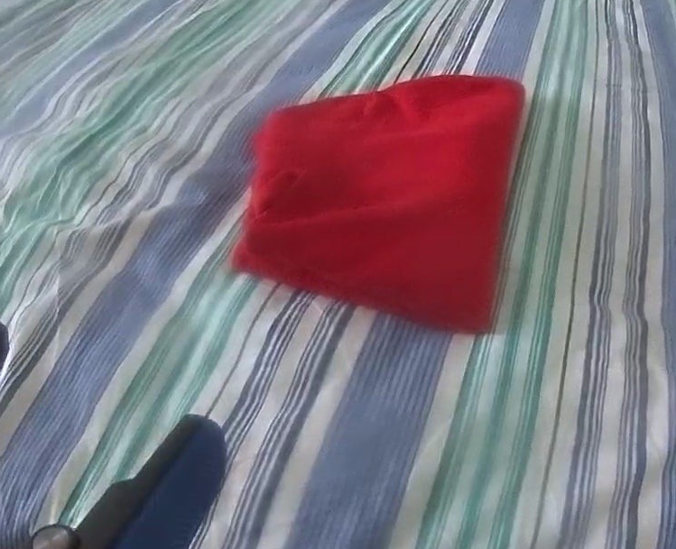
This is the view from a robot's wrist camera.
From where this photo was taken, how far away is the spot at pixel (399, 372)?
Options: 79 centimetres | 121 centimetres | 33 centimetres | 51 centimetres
33 centimetres
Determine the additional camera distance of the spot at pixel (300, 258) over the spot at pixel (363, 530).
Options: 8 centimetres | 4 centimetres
8 centimetres
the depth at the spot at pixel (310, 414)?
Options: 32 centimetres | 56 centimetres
32 centimetres
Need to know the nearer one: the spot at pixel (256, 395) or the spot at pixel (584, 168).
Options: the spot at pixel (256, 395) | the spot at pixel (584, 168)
the spot at pixel (256, 395)
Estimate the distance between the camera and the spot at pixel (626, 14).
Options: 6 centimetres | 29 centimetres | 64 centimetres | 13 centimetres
64 centimetres
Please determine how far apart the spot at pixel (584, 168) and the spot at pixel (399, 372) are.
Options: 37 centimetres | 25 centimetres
25 centimetres
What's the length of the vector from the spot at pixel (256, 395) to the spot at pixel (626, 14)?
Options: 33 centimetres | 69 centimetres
69 centimetres
